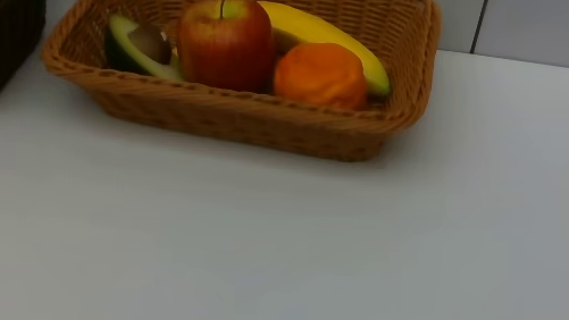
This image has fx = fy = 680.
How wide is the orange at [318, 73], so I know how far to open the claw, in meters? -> I'd estimate 0.070 meters.
